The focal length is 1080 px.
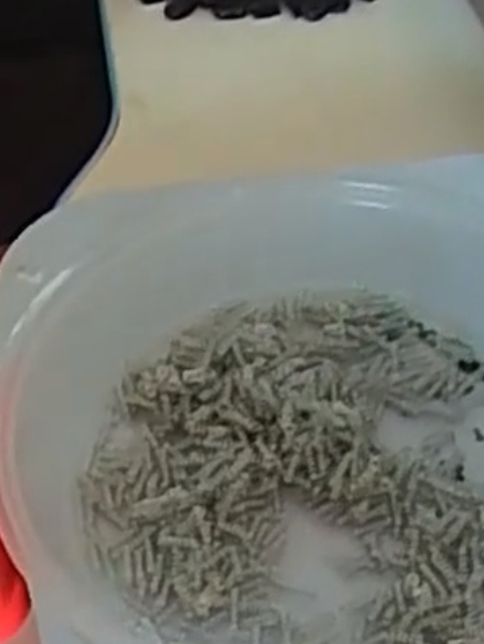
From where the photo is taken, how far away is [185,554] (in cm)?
30.7

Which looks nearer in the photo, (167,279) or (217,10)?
(167,279)

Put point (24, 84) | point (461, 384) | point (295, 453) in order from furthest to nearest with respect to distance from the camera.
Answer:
point (24, 84) → point (461, 384) → point (295, 453)

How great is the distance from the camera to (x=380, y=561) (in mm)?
312

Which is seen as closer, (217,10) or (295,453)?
(295,453)

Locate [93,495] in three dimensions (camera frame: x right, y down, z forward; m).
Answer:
(-0.045, 0.053, 0.330)

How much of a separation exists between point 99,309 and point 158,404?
0.200ft

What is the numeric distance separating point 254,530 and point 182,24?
441 mm

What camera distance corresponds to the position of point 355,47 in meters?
0.665

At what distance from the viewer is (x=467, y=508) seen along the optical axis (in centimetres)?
31.4

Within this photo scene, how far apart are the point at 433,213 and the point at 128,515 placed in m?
0.146

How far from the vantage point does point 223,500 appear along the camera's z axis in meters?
0.317

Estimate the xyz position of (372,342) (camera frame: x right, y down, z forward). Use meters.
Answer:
(0.045, 0.007, 0.364)

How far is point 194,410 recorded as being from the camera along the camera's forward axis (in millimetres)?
339

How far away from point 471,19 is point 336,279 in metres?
0.358

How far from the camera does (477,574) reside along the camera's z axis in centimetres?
30.2

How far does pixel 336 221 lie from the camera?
37.4cm

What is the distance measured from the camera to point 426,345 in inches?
14.52

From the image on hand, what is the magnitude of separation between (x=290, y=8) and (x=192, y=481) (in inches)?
17.03

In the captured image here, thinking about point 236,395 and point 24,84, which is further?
point 24,84

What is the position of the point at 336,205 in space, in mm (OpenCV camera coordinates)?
(33, -40, 373)

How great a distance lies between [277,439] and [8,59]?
1.832 feet

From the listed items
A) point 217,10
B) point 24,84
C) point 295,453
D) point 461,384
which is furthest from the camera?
point 24,84
